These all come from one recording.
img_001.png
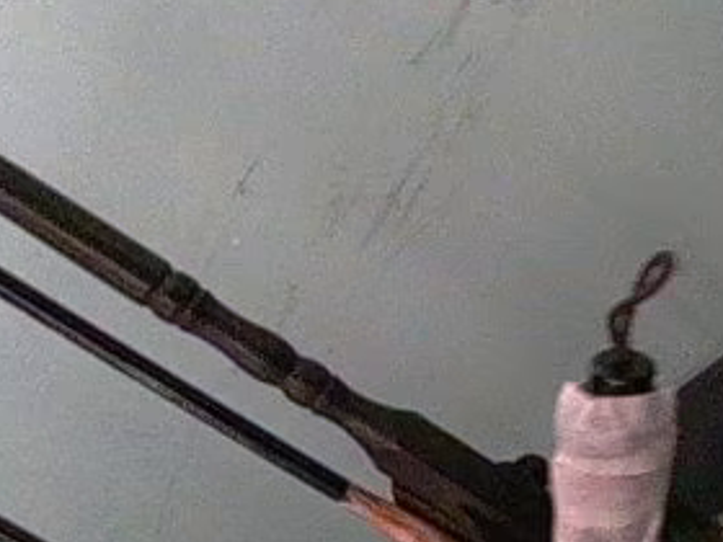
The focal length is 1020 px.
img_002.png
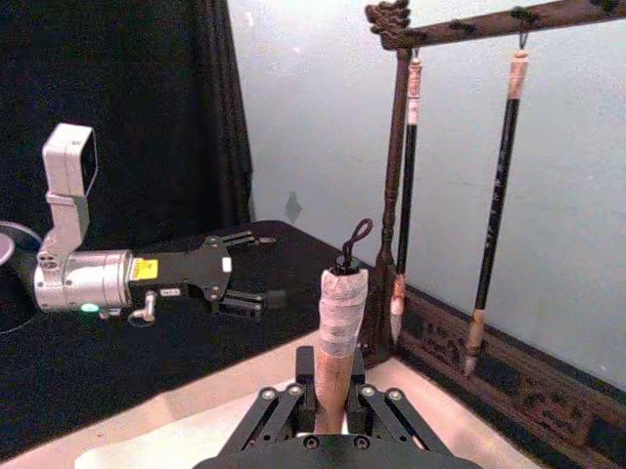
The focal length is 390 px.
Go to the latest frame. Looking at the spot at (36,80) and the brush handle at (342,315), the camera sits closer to the brush handle at (342,315).
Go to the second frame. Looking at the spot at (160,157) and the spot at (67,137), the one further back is the spot at (160,157).
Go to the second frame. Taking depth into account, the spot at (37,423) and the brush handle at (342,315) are 40.8 cm apart.
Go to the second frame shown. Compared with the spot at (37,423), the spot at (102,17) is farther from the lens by 41.4 cm.
